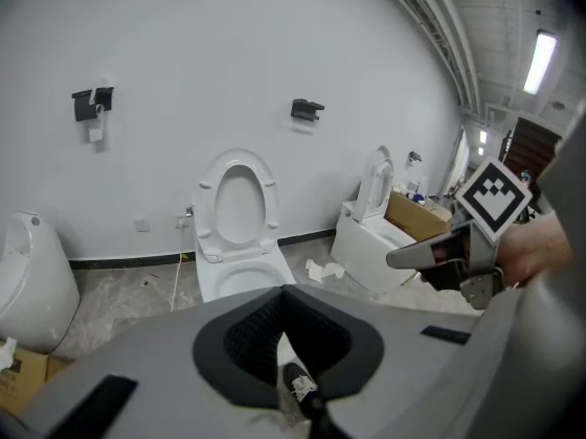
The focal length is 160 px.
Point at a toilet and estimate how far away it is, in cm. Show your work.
Pixel: (234, 250)
Edges: (194, 230), (278, 214)
Size in pixels = √((278 − 194)² + (230 − 214)²) = 86 px
Actual size ≈ 34.2 cm
Distance from the camera = focal length × actual size ÷ size in pixels = 160 × 34.2 ÷ 86 = 63.6 cm
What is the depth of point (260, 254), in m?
0.685
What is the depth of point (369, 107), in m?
1.004
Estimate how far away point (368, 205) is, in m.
0.954
